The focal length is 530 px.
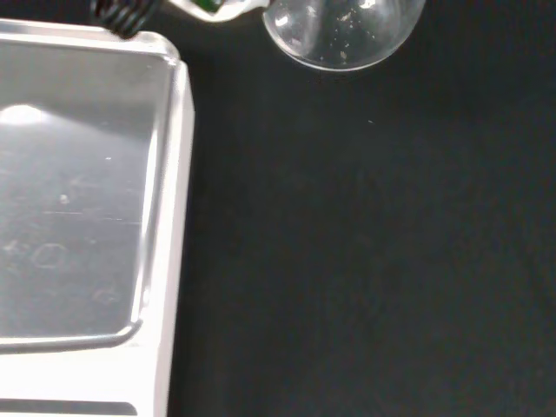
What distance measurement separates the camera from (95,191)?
24.6 cm

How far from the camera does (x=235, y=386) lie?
0.29 metres

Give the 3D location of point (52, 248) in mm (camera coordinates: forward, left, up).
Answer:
(234, 100, -17)

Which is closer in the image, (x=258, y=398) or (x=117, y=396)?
(x=117, y=396)

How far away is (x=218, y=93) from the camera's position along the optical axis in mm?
355

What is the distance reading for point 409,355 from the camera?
0.997 ft

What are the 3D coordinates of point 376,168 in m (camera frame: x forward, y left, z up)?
(0.346, -0.063, 0.027)

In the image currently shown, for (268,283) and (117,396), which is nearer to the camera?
(117,396)

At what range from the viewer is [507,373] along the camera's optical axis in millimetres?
306

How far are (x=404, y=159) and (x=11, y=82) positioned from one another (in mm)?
233

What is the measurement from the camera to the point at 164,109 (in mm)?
268

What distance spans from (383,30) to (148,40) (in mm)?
168

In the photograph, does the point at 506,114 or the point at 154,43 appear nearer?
the point at 154,43

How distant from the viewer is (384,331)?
1.009ft

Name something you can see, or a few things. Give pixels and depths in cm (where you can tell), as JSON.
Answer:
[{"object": "beaker", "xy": [343, 36]}, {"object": "balance", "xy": [88, 218], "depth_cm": 24.1}]

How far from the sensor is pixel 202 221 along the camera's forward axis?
1.051ft

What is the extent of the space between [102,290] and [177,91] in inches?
4.27

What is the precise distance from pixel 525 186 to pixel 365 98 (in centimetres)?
12.0
